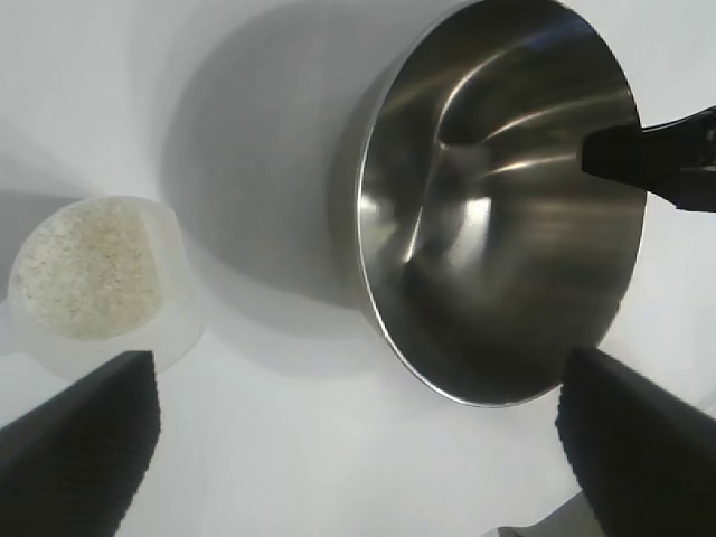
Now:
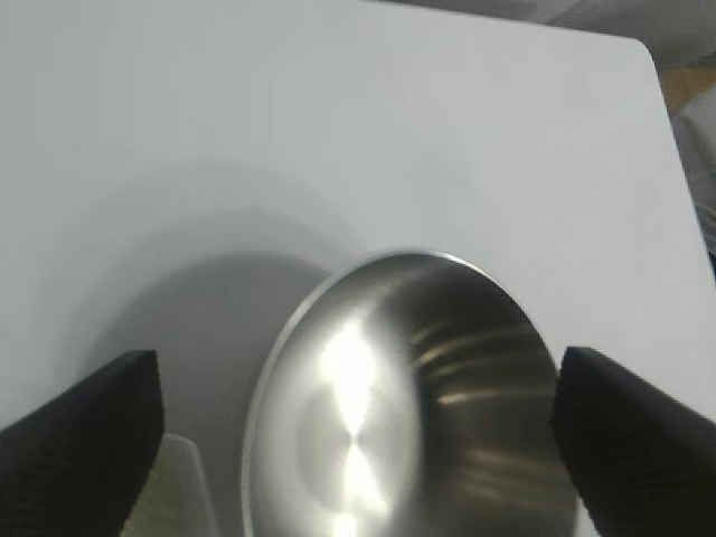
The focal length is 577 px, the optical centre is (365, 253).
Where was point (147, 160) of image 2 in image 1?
out of view
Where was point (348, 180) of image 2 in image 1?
out of view
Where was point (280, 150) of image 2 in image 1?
out of view
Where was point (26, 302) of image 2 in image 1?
out of view
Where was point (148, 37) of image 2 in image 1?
out of view
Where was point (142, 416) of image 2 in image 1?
on the gripper
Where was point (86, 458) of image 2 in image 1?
on the gripper
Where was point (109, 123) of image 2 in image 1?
out of view
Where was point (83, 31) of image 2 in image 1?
out of view
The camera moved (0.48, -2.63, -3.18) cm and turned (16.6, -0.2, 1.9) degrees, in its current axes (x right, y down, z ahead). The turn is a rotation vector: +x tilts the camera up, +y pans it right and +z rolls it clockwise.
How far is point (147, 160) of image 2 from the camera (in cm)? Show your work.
Same point in image 1: out of view, so can't triangulate
Depth ≈ 34.9 cm
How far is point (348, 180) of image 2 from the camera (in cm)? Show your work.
Same point in image 1: out of view, so can't triangulate
Depth ≈ 42.9 cm
